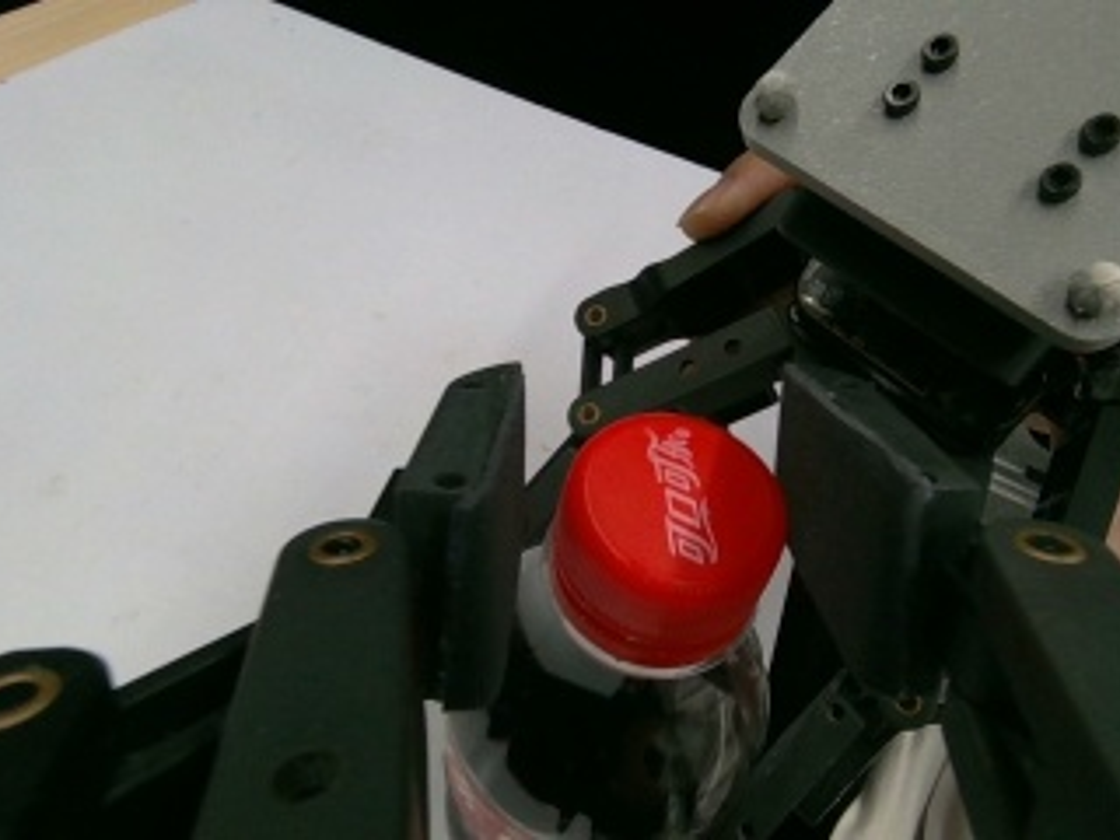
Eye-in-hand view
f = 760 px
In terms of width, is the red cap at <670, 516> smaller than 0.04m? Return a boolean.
True

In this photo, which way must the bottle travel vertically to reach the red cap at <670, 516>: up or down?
up

